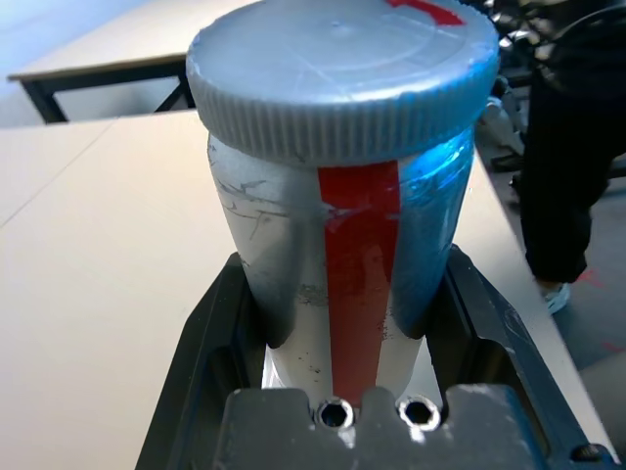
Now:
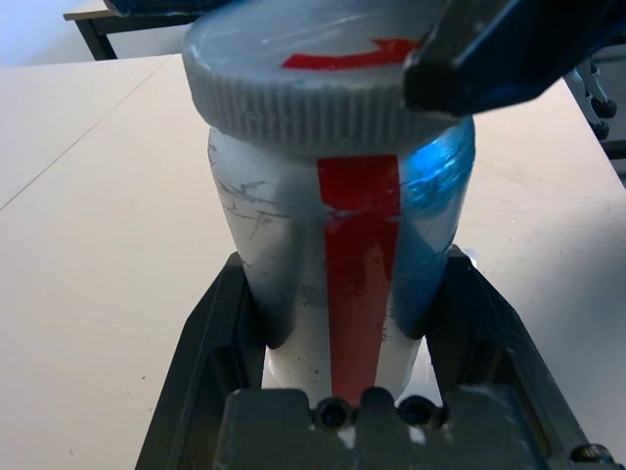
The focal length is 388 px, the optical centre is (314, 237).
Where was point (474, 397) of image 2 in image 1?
on the gripper
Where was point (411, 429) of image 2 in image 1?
on the gripper
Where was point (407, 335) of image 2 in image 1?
on the gripper
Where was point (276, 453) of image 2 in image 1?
on the gripper
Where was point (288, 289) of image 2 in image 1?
on the gripper
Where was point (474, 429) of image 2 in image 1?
on the gripper
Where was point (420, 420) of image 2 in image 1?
on the gripper
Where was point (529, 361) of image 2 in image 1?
on the gripper
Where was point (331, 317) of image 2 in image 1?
on the gripper
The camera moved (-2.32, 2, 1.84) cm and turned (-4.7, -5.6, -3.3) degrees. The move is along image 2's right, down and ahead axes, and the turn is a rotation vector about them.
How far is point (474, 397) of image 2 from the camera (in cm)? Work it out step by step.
Same point in image 1: it moves with the camera, so can't triangulate
Estimated depth ≈ 6.2 cm
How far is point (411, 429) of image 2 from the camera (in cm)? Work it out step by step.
Same point in image 1: it moves with the camera, so can't triangulate
Estimated depth ≈ 5.8 cm
